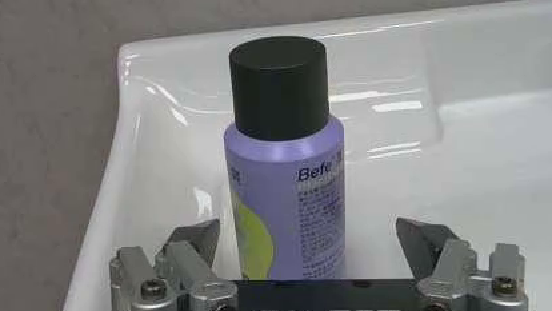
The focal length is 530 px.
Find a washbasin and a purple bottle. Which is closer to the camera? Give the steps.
Washbasin: at (496, 126), depth ≈ 37.3 cm
Purple bottle: at (283, 139), depth ≈ 18.1 cm
Compare the depths: 18.1 < 37.3
Closer to the camera: purple bottle
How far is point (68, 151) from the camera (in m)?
0.404
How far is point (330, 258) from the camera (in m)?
0.204
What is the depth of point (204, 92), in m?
0.354
